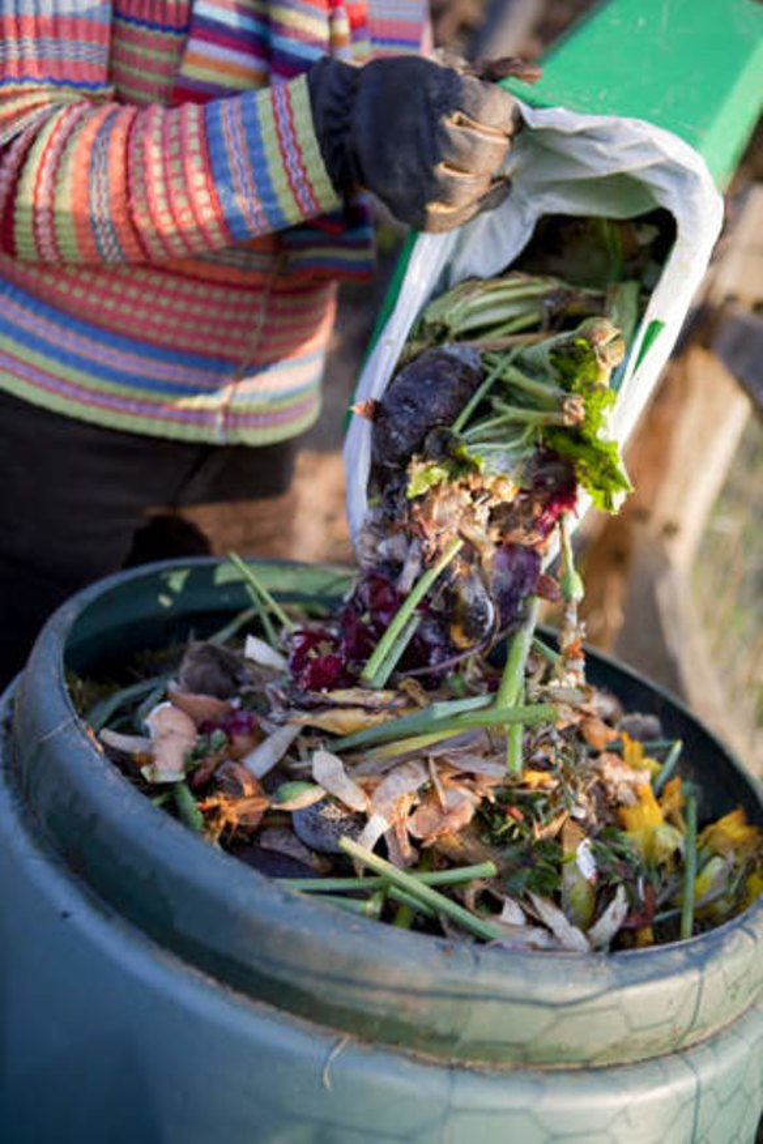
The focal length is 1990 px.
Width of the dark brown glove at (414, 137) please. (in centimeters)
Just about 9.3 cm.
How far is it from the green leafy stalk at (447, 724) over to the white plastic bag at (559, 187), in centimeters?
Best guess: 37.4 cm.
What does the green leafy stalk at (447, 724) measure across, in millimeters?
Probably around 11 mm.
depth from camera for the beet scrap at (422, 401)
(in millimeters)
Depth: 1227 mm.
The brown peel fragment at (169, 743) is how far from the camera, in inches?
Roughly 47.3 in from the viewpoint.
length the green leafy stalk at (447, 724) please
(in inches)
Probably 5.1 in.
